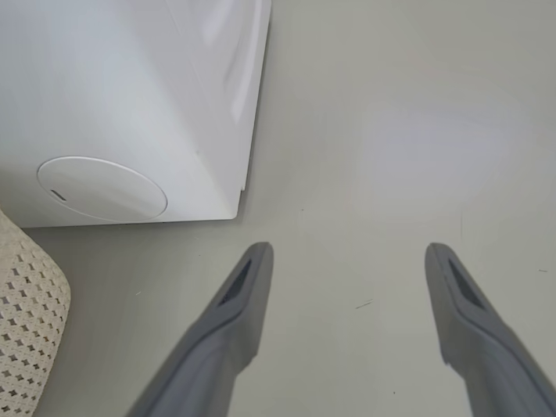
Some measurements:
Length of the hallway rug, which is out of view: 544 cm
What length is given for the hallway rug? The hallway rug's length is given as 544 cm.
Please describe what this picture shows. The picture looks down past two grey gripper fingers at a bare greyish floor, with the lower part of a white appliance at the upper left and part of a cream basket with small holes at the left edge.
From the camera, how far is the point at 453,62? I need it in m. Leave out the unit. 0.504
From where this photo was taken, how far away is the washing machine near 70,67? I need it in m. Leave out the unit. 0.252
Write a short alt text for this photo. An open grey gripper over a plain floor, with a white appliance and a cream perforated basket to the left.
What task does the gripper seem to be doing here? It may be a laundry task, but the open gripper isn't holding anything yet, so the exact task isn't clear.
Range to the point at 329,217? I need it in m. Leave out the unit. 0.409
